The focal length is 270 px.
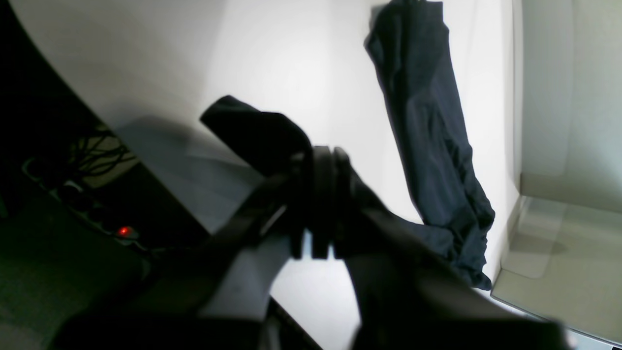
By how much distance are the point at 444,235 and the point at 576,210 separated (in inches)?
28.59

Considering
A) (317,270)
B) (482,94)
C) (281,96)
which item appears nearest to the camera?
(281,96)

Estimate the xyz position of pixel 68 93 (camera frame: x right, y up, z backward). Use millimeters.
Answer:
(-136, 46, -151)

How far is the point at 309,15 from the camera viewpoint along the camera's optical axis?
241 mm

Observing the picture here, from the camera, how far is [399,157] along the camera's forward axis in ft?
1.194

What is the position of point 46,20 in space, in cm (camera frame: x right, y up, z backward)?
(-14.0, 8.1, -14.0)

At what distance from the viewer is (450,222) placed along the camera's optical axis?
0.476 metres

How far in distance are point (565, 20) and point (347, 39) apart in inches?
22.91

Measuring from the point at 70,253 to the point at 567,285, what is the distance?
1.383m

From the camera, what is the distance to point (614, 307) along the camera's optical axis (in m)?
0.652

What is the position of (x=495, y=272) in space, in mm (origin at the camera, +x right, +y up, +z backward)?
(561, -299, -797)

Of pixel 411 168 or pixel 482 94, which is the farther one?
pixel 482 94

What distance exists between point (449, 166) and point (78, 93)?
0.466 m

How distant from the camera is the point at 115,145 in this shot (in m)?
0.169

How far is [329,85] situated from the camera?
0.878 feet

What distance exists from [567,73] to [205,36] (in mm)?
772

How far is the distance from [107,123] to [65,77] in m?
0.030

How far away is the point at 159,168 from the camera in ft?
0.606

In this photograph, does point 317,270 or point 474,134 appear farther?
point 474,134

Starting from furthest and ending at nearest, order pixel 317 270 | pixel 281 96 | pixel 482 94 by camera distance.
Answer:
pixel 482 94, pixel 317 270, pixel 281 96

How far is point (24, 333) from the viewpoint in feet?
2.236

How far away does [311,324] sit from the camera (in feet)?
0.986
